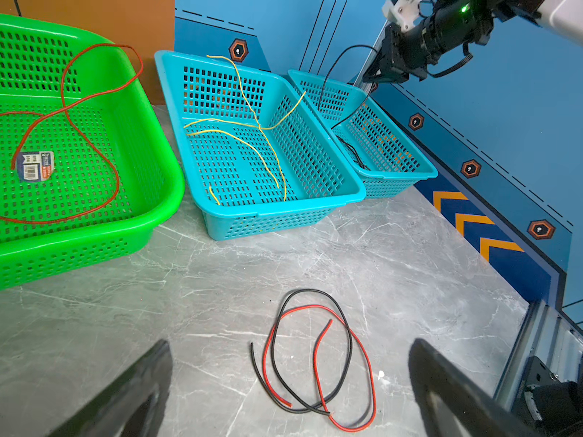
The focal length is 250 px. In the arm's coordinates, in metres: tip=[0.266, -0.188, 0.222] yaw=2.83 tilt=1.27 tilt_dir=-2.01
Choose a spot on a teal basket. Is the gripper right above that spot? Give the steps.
Teal basket: at (224, 167)
Where the gripper would land: (211, 422)
Gap right in the picture ≈ -0.057 m, after correcting for the viewing angle (in raw pixels, the point is right of the landing spot)
Gap up in the picture ≈ 0.340 m
Picture right, in the arm's axes = (cos(yaw), sin(yaw)) = (cos(2.83), sin(2.83)) = (-0.952, 0.307)
Picture up, in the arm's axes = (-sin(yaw), cos(yaw)) = (-0.307, -0.952)
Move = gap right · picture right + gap up · picture up = -0.057 · (-0.952, 0.307) + 0.340 · (-0.307, -0.952) = (-0.050, -0.341) m
Goal = tip + move = (0.266, -0.188) + (-0.050, -0.341) = (0.216, -0.529) m
Length of the move = √((-0.050)² + (-0.341)²) = 0.345 m
Lined up (within 0.02 m)? 0.345 ≥ 0.02, so no
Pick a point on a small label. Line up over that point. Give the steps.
Small label: at (34, 162)
Where the gripper would land: (211, 422)
Gap right in the picture ≈ -0.282 m
Gap up in the picture ≈ 0.237 m
Picture right, in the arm's axes = (cos(yaw), sin(yaw)) = (cos(2.83), sin(2.83)) = (-0.952, 0.307)
Picture up, in the arm's axes = (-sin(yaw), cos(yaw)) = (-0.307, -0.952)
Move = gap right · picture right + gap up · picture up = -0.282 · (-0.952, 0.307) + 0.237 · (-0.307, -0.952) = (0.196, -0.312) m
Goal = tip + move = (0.266, -0.188) + (0.196, -0.312) = (0.462, -0.500) m
Length of the move = √(0.196² + (-0.312)²) = 0.368 m
Lined up already (within 0.02 m)? 0.368 ≥ 0.02, so no
